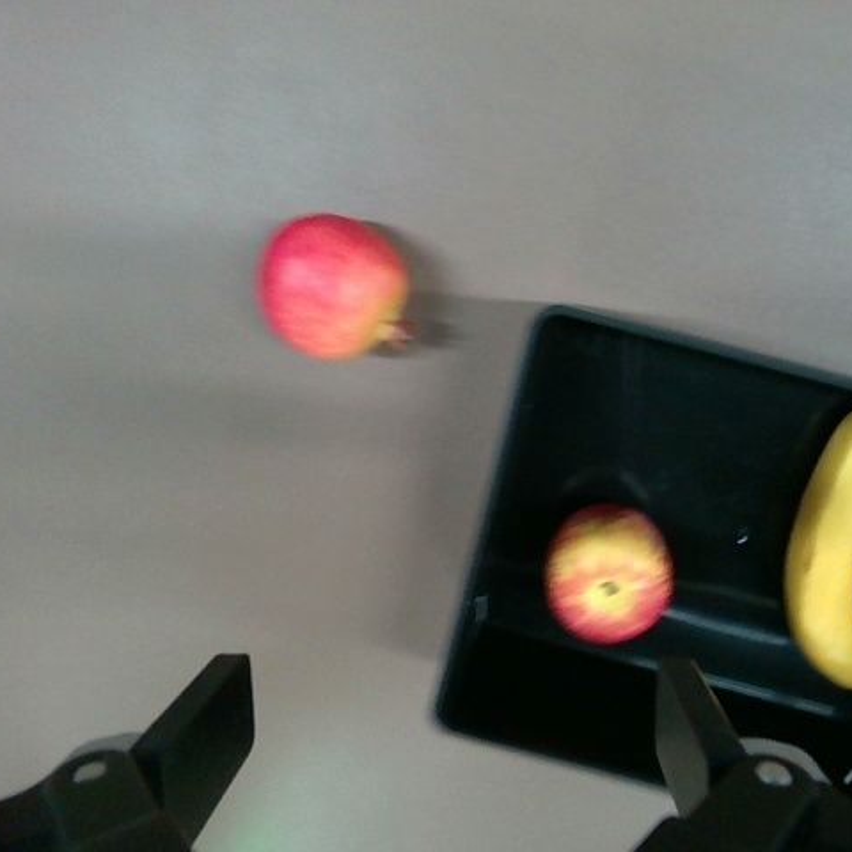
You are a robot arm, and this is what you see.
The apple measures 73 millimeters across.
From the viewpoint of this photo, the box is 452 millimeters away.
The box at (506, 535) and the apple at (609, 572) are 93 millimeters apart.
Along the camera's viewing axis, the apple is 378 millimeters out.
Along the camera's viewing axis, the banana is 383 millimeters out.
